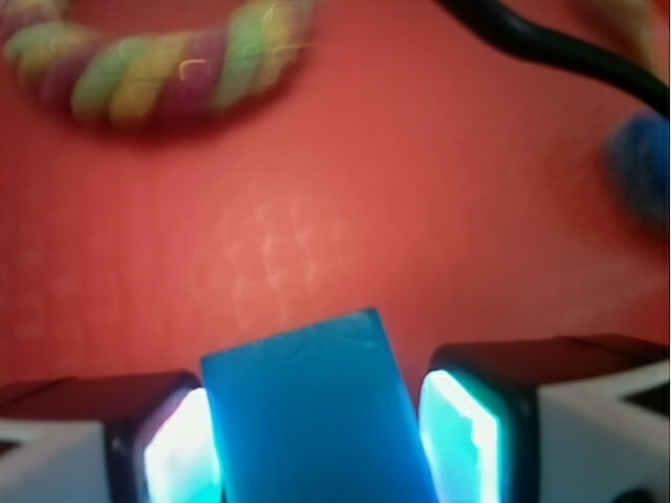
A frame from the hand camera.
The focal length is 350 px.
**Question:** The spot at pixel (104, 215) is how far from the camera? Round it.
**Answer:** 9 centimetres.

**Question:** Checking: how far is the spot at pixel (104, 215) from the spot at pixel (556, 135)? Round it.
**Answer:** 14 centimetres.

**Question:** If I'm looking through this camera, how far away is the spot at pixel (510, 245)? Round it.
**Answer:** 10 centimetres.

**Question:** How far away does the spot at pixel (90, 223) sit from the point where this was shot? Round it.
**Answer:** 9 centimetres.

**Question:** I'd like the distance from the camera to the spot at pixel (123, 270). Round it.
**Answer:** 9 centimetres.

